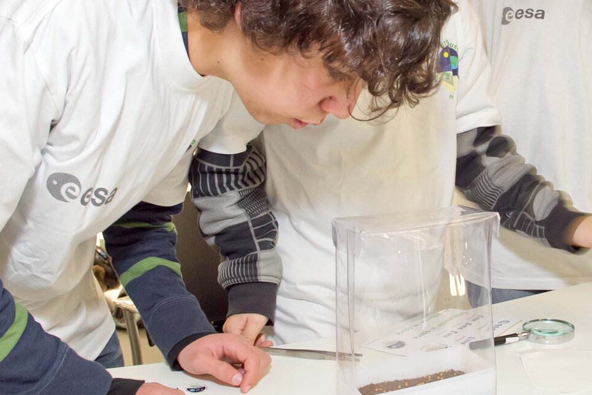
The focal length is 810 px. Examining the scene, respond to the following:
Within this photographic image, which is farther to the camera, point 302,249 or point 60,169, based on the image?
point 302,249

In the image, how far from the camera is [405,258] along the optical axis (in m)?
0.80

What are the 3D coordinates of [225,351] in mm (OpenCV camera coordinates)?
(-74, 166, 905)

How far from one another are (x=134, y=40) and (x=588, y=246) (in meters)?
0.65

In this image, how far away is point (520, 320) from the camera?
105 cm

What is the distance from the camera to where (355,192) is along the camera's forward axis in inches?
43.3

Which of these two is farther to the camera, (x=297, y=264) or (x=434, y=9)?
(x=297, y=264)

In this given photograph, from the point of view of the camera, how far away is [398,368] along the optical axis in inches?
30.8

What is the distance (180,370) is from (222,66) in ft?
1.17

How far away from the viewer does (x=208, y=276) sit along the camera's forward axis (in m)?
1.61

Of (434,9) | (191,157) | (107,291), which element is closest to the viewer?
(434,9)

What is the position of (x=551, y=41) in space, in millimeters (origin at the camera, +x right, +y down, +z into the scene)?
(450, -275, 1381)

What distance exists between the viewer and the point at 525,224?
1.13 meters

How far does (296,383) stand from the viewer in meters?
0.87

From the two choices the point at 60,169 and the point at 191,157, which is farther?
the point at 191,157

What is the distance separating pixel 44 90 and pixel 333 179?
473mm

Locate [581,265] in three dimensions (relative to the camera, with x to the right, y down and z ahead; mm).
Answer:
(498, 120, 1374)

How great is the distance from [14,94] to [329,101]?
26 centimetres

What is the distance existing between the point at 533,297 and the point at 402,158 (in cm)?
29

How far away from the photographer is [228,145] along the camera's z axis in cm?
102

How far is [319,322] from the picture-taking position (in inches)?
43.2

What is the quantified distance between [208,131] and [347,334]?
0.32m

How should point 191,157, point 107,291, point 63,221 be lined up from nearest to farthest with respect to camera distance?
point 63,221
point 191,157
point 107,291
